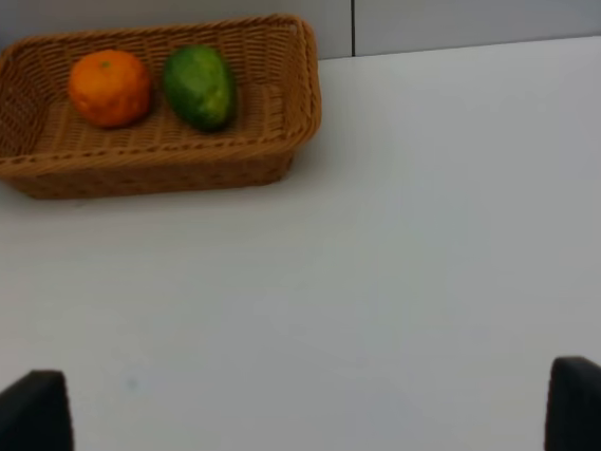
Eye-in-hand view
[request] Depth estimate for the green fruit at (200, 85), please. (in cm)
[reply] About 55.6 cm from the camera.
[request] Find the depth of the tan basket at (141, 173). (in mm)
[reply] Estimated at 500 mm.
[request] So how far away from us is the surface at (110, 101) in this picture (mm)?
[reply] The camera is 571 mm from the surface at (110, 101).
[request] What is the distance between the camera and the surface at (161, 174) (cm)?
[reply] Maybe 50.5 cm.
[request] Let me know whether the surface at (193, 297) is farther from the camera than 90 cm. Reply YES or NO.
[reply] NO.
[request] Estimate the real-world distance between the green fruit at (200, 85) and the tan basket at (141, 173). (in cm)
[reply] About 10.6 cm apart.
